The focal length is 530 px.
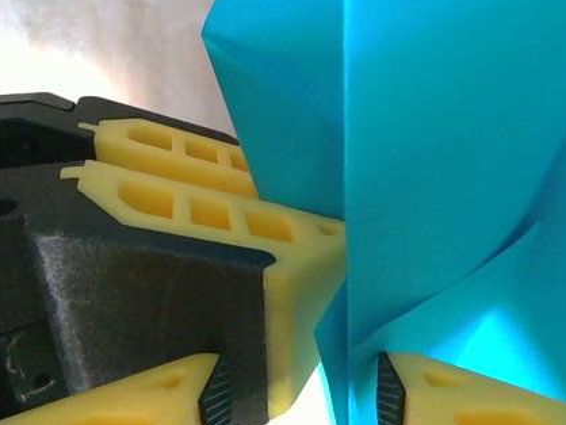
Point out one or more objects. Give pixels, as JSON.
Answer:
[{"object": "paper", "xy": [478, 49]}]

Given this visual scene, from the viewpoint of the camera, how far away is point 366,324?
0.091m

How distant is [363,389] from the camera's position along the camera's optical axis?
0.099m

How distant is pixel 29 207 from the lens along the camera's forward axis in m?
0.081

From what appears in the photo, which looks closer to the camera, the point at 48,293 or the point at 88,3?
the point at 48,293

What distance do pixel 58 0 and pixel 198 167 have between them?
136 millimetres

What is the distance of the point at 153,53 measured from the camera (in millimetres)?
170

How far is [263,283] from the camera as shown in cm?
8.6

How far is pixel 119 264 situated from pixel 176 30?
0.101m

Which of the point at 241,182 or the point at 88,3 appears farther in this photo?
the point at 88,3

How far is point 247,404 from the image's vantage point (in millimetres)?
100

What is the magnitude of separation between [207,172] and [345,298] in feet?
0.140

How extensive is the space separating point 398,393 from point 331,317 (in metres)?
0.017

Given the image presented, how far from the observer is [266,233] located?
0.104 metres

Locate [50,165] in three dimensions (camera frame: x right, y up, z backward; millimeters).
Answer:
(-41, 8, -95)

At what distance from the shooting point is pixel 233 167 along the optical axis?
0.412ft

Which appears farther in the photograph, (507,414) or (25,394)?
(25,394)

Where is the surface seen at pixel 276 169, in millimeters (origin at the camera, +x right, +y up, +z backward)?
(-1, 9, -110)
